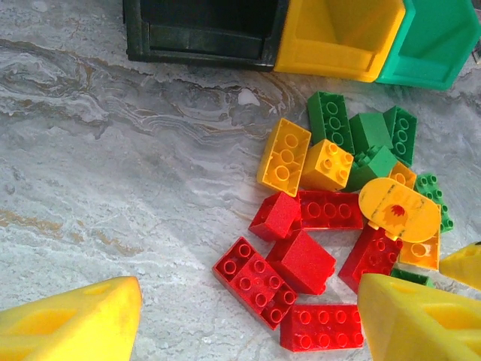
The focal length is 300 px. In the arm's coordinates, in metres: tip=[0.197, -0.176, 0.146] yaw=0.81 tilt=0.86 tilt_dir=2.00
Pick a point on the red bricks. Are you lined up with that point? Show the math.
Red bricks: at (289, 282)
Spot straight below the gripper: (175, 286)
Gap right in the picture ≈ 0.083 m
Gap up in the picture ≈ 0.003 m
Picture right, in the arm's axes = (cos(yaw), sin(yaw)) = (cos(0.81), sin(0.81)) = (0.689, 0.724)
Picture up, in the arm's axes = (-sin(yaw), cos(yaw)) = (-0.724, 0.689)
Move = gap right × picture right + gap up × picture up = 0.083 × (0.689, 0.724) + 0.003 × (-0.724, 0.689) = (0.055, 0.062) m
New position = tip + move = (0.197, -0.176) + (0.055, 0.062) = (0.252, -0.114) m
Length of the move = √(0.055² + 0.062²) = 0.083 m
Lined up (within 0.02 m)? 0.083 ≥ 0.02, so no
